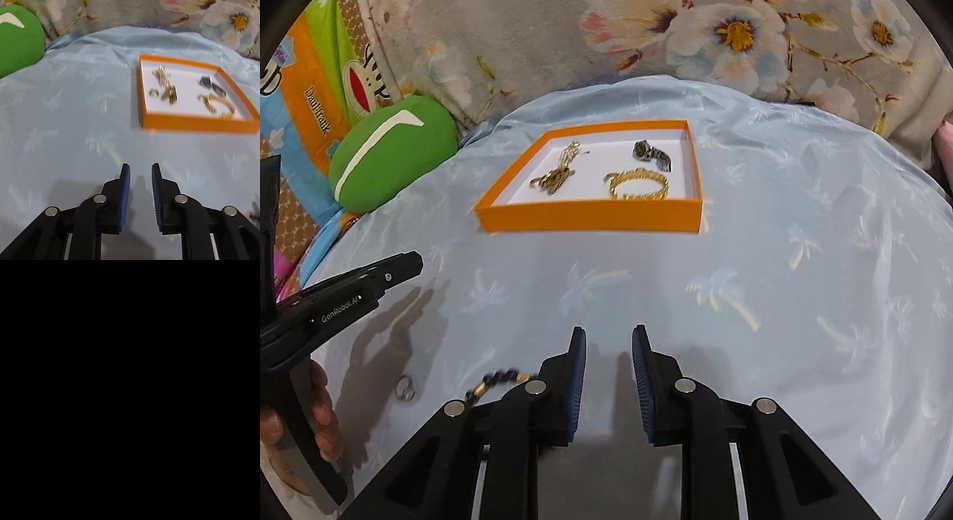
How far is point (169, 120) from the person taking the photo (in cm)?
20.1

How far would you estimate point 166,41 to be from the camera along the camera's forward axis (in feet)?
1.220

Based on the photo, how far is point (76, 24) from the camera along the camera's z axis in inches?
15.98

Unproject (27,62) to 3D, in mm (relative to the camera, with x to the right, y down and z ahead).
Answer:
(-281, -177, 344)

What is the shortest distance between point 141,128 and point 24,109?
0.640ft

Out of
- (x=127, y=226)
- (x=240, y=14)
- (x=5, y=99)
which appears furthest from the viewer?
(x=240, y=14)

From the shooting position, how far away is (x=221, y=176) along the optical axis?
6.56 inches

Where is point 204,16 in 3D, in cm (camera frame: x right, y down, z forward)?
(21.7, -34.0, 35.7)

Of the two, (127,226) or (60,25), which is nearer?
(127,226)

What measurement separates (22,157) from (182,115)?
0.686 ft

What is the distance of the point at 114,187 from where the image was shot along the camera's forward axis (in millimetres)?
92

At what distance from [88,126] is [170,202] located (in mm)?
162

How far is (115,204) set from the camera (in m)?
0.078

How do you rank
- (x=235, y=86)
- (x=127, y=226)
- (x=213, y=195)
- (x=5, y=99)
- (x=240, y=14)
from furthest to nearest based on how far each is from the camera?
(x=240, y=14) → (x=235, y=86) → (x=5, y=99) → (x=213, y=195) → (x=127, y=226)

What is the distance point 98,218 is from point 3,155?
17.7 cm

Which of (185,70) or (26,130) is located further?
(185,70)

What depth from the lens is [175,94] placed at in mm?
266

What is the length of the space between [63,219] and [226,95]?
0.343m

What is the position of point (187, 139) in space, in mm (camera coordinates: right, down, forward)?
(77, 13, 208)

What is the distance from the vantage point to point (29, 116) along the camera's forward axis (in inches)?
8.50

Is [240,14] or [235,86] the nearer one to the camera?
[235,86]

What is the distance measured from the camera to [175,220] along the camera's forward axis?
0.067 meters

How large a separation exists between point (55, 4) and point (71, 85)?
31.8 centimetres
